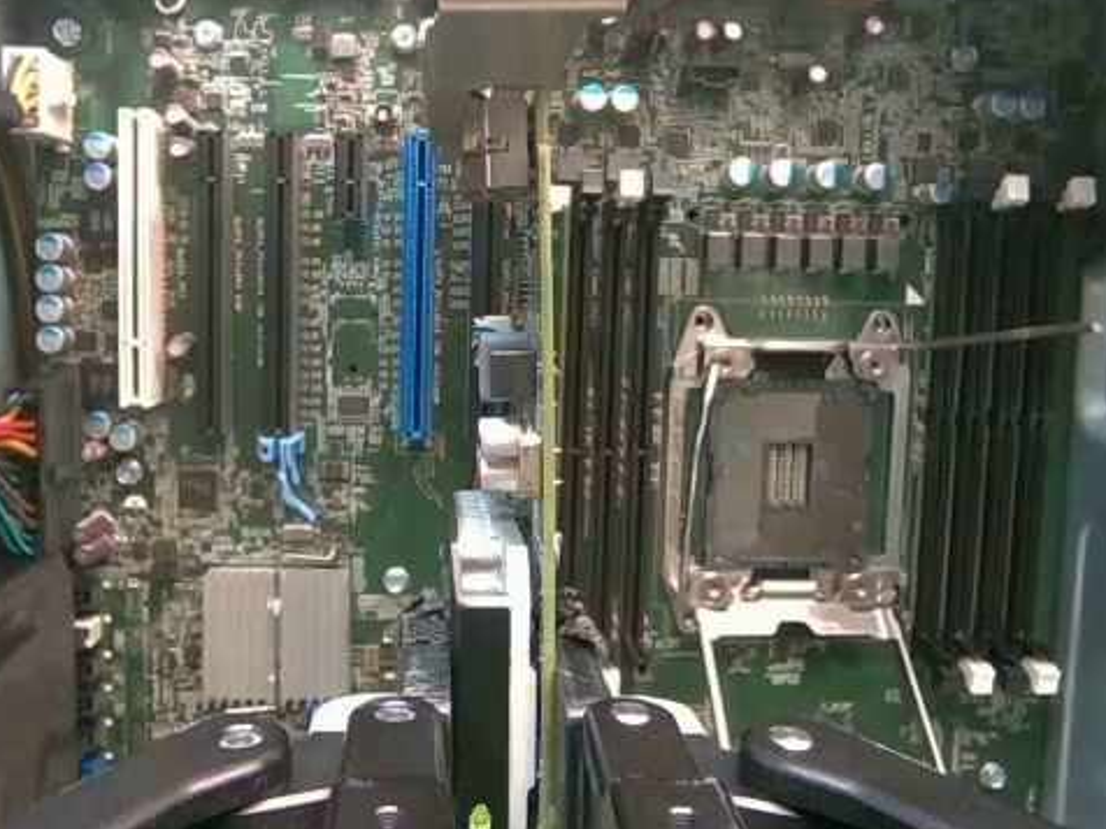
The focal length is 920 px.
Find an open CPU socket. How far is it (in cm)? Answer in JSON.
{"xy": [793, 467], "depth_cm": 28.4}
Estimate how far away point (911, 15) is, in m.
0.276
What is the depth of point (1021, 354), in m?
0.281
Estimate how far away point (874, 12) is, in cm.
27.5
